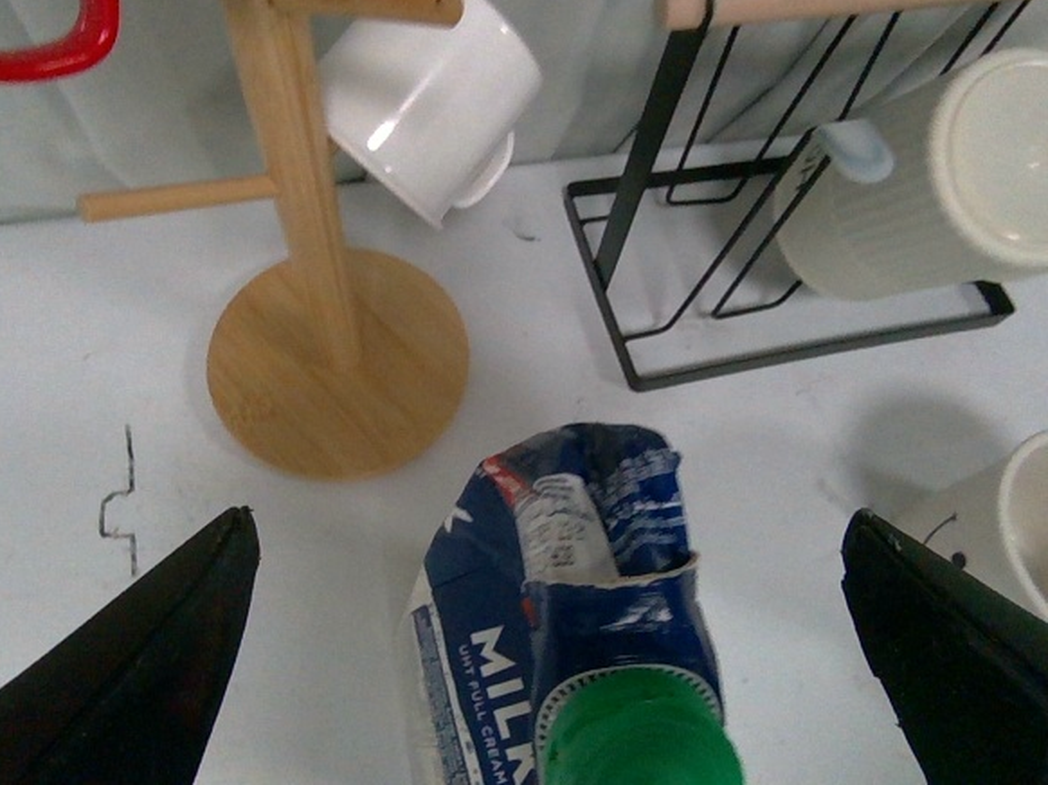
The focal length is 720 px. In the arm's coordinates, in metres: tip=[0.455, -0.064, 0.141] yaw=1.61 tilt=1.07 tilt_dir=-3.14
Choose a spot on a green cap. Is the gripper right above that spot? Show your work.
Green cap: at (638, 726)
Spot straight below the gripper: (473, 649)
Offset right in the picture ≈ 0.017 m
Offset up in the picture ≈ -0.026 m
Picture right, in the arm's axes = (cos(yaw), sin(yaw)) = (cos(1.61), sin(1.61)) = (-0.039, 0.999)
Picture up, in the arm's axes = (-sin(yaw), cos(yaw)) = (-0.999, -0.039)
Move = offset right × picture right + offset up × picture up = 0.017 × (-0.039, 0.999) + (-0.026) × (-0.999, -0.039) = (0.025, 0.018) m
Goal = tip + move = (0.455, -0.064) + (0.025, 0.018) = (0.480, -0.046) m
Distance to move = √(0.025² + 0.018²) = 0.031 m
Lined up (within 0.02 m)? 0.031 ≥ 0.02, so no
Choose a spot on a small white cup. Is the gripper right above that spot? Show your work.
Small white cup: at (425, 101)
Spot straight below the gripper: (473, 649)
Offset right in the picture ≈ -0.021 m
Offset up in the picture ≈ 0.160 m
Picture right, in the arm's axes = (cos(yaw), sin(yaw)) = (cos(1.61), sin(1.61)) = (-0.039, 0.999)
Picture up, in the arm's axes = (-sin(yaw), cos(yaw)) = (-0.999, -0.039)
Move = offset right × picture right + offset up × picture up = -0.021 × (-0.039, 0.999) + 0.160 × (-0.999, -0.039) = (-0.159, -0.027) m
Goal = tip + move = (0.455, -0.064) + (-0.159, -0.027) = (0.296, -0.091) m
Distance to move = √((-0.159)² + (-0.027)²) = 0.161 m
Lined up (within 0.02 m)? 0.161 ≥ 0.02, so no
